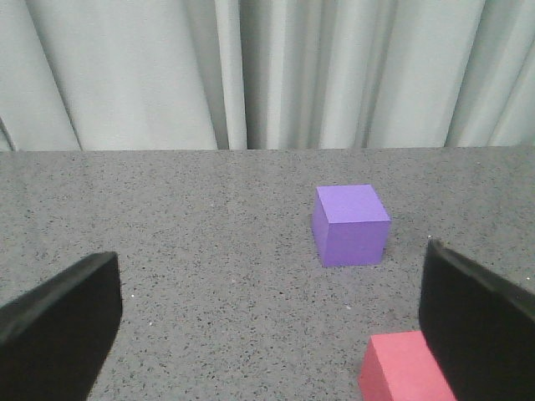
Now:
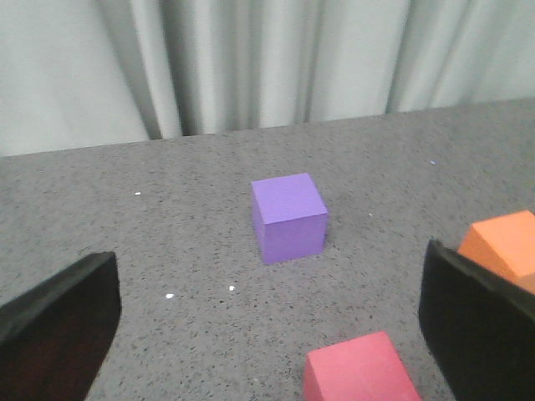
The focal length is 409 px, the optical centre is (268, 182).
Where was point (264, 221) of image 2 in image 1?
[329, 221]
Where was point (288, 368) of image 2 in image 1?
[344, 361]
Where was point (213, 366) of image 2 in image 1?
[271, 347]
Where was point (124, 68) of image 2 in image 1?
[207, 82]
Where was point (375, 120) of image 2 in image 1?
[434, 152]
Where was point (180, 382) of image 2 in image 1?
[240, 356]
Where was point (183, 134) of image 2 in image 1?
[248, 147]
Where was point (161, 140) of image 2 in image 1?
[229, 151]
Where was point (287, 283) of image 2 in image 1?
[344, 285]
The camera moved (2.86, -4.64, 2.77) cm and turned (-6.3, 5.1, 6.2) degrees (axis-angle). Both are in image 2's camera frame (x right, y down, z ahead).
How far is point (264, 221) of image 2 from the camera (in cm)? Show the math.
Same point in image 1: (329, 221)
Lens distortion: small
Corrected for the turn = (329, 221) rotated by (6.3, -5.1, -6.2) degrees = (293, 171)
Shift in y = 171 - 221 = -50 px
Pixels from centre = 171 - 182 = -11 px
Depth = (focal length * move down - pixels from centre * move ahead) / shift = (409 * (-4.64) - (-11) * 2.77) / (-50) = (-1897.76 - (-30.47)) / (-50) = -1867.29 / (-50) = 37.3 cm
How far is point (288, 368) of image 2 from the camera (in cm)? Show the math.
Same point in image 1: (344, 361)
Lens distortion: small
Corrected for the turn = (344, 361) rotated by (6.3, -5.1, -6.2) degrees = (320, 301)
Shift in y = 301 - 368 = -67 px
Pixels from centre = 301 - 182 = 119 px
Depth = (focal length * move down - pixels from centre * move ahead) / shift = (409 * (-4.64) - 119 * 2.77) / (-67) = (-1897.76 - 329.63) / (-67) = -2227.39 / (-67) = 33.2 cm
